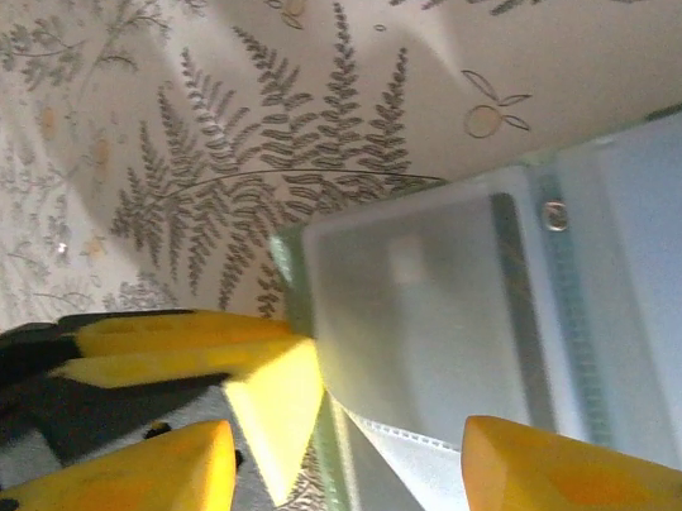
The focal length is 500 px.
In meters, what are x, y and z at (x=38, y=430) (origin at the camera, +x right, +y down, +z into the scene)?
(-0.059, 0.034, 0.095)

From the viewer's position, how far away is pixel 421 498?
0.134m

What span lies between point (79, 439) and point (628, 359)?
11.3 centimetres

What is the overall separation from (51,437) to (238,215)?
0.094 metres

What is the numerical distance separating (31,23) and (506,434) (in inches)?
12.07

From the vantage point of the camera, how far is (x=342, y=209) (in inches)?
5.72

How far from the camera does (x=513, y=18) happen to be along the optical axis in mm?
113

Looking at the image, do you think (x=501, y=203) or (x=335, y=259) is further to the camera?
(x=335, y=259)

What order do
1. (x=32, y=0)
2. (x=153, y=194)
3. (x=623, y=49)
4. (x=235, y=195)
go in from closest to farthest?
1. (x=623, y=49)
2. (x=235, y=195)
3. (x=153, y=194)
4. (x=32, y=0)

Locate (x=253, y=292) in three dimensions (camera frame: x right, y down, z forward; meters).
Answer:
(-0.030, 0.013, 0.171)

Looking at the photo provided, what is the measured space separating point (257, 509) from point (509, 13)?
0.421 feet

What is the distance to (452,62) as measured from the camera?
0.402ft

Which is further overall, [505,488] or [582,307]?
[582,307]

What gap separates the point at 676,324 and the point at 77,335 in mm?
143

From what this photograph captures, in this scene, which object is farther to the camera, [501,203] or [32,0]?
[32,0]

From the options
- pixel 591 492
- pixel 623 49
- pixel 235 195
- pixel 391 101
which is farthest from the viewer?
pixel 235 195

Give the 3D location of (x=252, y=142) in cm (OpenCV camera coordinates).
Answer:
(-3.0, -3.8, 16.7)

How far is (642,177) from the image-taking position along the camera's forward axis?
0.100 m

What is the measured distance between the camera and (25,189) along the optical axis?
0.913 ft

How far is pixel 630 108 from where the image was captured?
100 mm

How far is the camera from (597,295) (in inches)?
4.17

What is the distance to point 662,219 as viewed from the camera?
9.8 centimetres

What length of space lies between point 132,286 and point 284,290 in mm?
92
